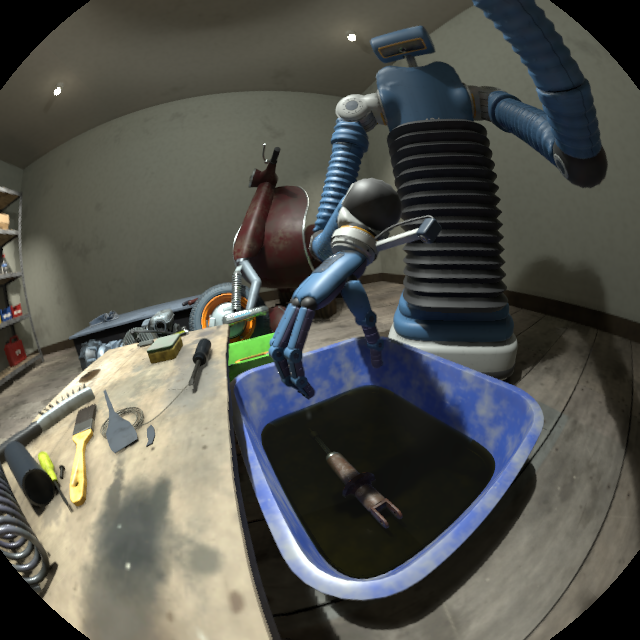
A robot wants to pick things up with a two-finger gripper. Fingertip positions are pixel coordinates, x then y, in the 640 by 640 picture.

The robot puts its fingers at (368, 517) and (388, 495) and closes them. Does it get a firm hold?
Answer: Yes

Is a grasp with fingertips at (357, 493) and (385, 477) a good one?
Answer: No

